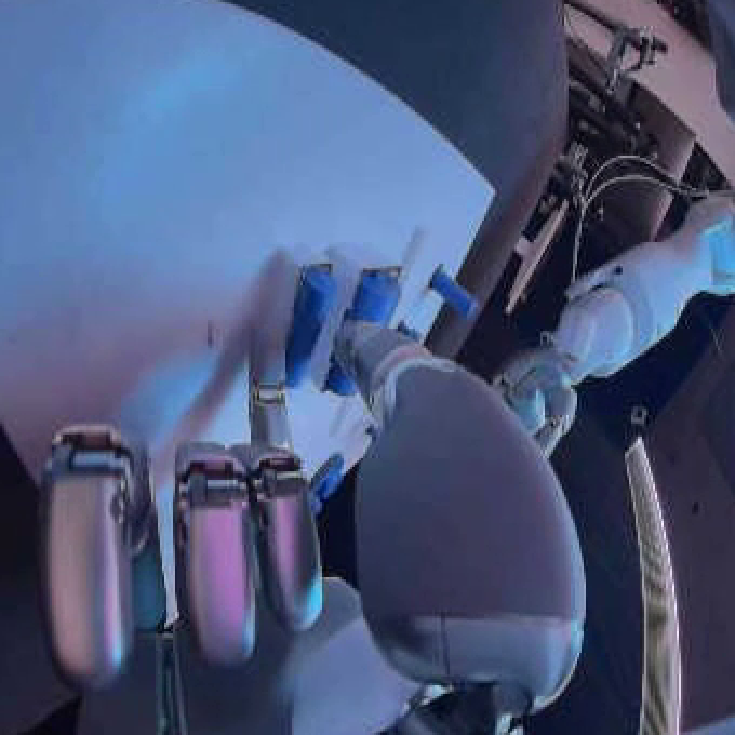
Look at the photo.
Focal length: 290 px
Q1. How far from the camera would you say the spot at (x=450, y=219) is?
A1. ~238mm

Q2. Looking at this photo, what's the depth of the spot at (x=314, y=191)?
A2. ~115mm

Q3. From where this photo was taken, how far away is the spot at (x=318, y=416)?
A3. ~235mm

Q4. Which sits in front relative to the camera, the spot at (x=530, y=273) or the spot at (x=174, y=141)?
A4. The spot at (x=174, y=141)

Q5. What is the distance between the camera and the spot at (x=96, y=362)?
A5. ~69mm

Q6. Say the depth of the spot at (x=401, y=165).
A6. ~151mm

